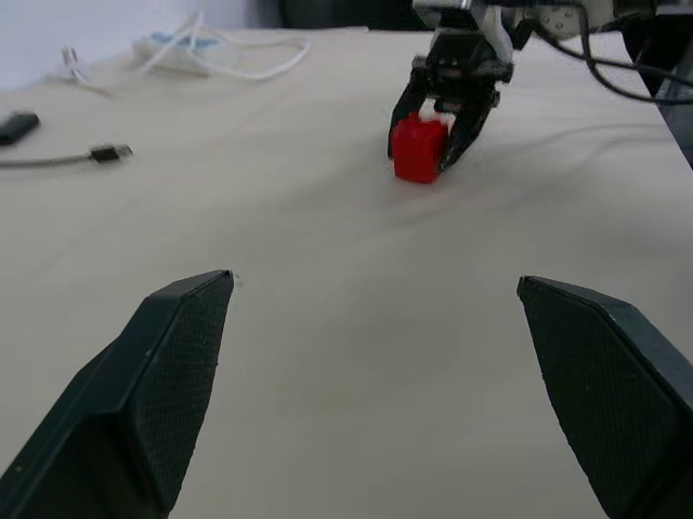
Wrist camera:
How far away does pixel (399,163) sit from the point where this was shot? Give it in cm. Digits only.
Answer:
34.3
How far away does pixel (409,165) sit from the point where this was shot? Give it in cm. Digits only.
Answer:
33.8
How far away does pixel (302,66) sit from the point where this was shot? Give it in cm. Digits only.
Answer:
63.4
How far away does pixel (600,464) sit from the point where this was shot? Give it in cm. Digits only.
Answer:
7.0
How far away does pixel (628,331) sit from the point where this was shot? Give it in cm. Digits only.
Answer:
6.8
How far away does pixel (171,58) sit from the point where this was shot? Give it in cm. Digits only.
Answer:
64.6
